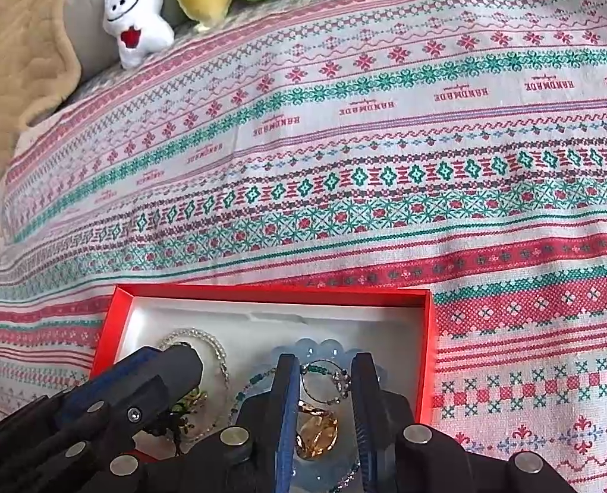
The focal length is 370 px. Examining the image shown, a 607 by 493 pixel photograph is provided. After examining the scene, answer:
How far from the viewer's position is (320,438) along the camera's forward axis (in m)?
0.148

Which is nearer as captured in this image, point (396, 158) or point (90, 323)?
point (396, 158)

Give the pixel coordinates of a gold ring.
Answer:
(317, 433)

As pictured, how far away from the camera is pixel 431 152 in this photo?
25.7 centimetres

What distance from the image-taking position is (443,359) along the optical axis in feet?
0.620

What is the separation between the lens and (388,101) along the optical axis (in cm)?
28.9

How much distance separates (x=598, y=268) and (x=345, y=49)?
29.0cm

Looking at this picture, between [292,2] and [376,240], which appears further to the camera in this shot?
[292,2]

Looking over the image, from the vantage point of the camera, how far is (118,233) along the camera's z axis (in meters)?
0.338

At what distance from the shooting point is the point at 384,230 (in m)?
0.229

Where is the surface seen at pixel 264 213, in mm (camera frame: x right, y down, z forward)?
(-28, -24, 266)

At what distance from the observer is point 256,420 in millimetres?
87

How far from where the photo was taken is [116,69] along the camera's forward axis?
2.145 feet

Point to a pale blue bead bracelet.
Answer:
(320, 347)

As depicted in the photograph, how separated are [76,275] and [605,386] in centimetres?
45.0

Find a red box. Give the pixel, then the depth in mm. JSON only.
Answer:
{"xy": [430, 347], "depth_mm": 147}

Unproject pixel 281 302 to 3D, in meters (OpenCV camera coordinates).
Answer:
(-0.012, 0.029, 0.189)

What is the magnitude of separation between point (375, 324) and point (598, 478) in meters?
0.151

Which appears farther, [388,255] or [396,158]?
[396,158]

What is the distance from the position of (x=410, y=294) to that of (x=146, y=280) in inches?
9.11
